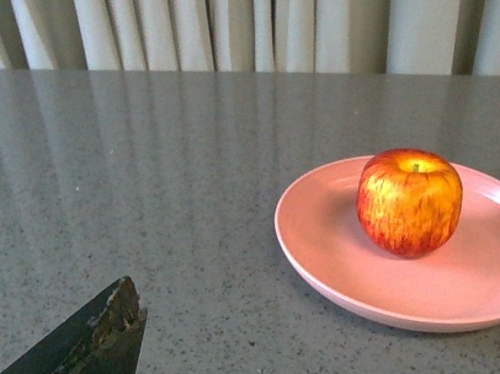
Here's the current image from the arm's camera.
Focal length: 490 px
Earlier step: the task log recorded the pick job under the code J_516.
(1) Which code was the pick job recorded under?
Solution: J_516
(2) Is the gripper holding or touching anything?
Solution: No, nothing that can be seen.
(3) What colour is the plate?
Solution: Pink.
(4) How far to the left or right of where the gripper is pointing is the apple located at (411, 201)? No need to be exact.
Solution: 7 centimetres to the right
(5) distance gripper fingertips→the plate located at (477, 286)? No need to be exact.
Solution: ~25 centimetres
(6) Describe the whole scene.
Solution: An apple sits on a round plate on the right side of a speckled grey surface. Pale curtains hang in folds along the back. A dark, worn-looking piece, probably part of the gripper, shows at the bottom left.
